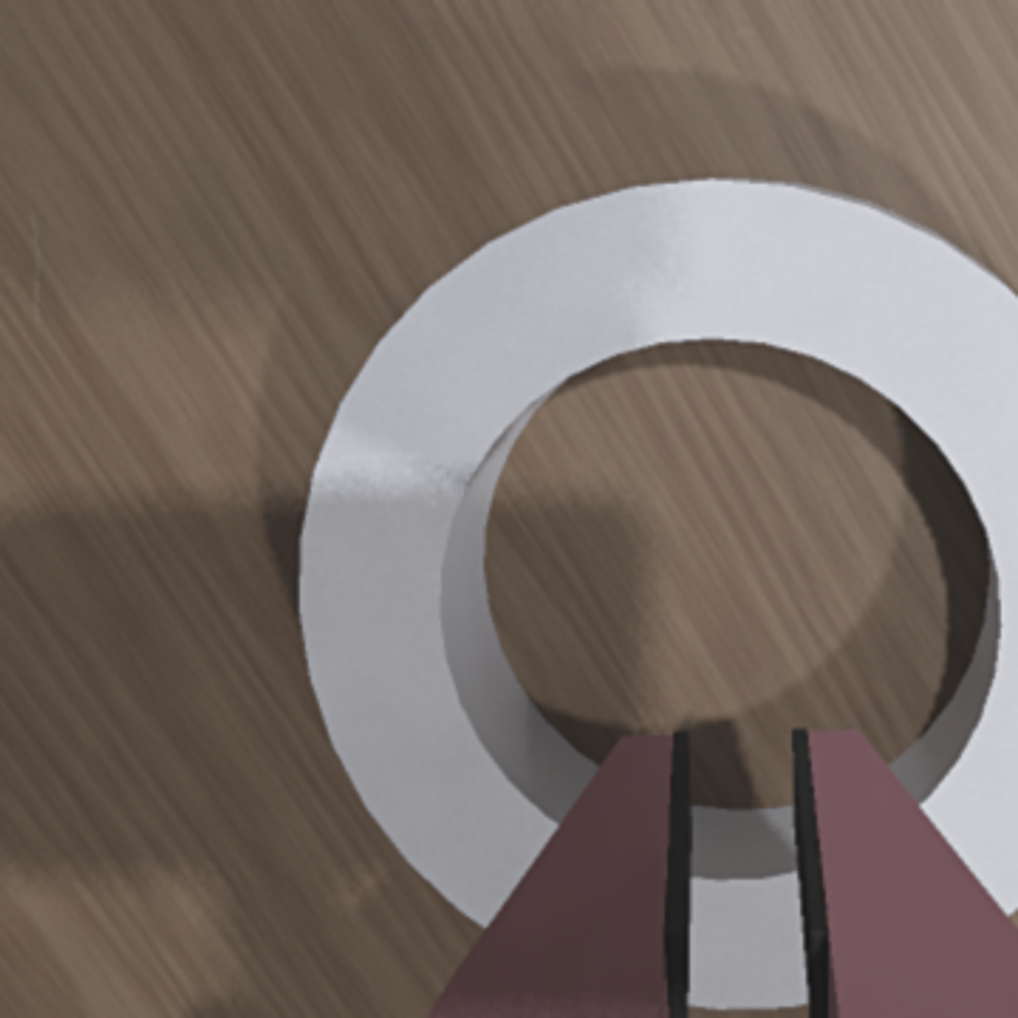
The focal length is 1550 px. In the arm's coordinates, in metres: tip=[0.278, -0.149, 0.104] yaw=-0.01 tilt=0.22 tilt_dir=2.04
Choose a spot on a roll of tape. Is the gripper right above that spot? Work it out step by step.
Roll of tape: at (753, 278)
Spot straight below the gripper: (782, 600)
Offset right in the picture ≈ -0.001 m
Offset up in the picture ≈ 0.050 m
Picture right, in the arm's axes = (cos(yaw), sin(yaw)) = (cos(-0.01), sin(-0.01)) = (1.000, -0.010)
Picture up, in the arm's axes = (-sin(yaw), cos(yaw)) = (0.010, 1.000)
Move = offset right × picture right + offset up × picture up = -0.001 × (1.000, -0.010) + 0.050 × (0.010, 1.000) = (-0.001, 0.050) m
Goal = tip + move = (0.278, -0.149) + (-0.001, 0.050) = (0.277, -0.099) m
Distance to move = √((-0.001)² + 0.050²) = 0.050 m
Lined up (within 0.02 m)? 0.050 ≥ 0.02, so no
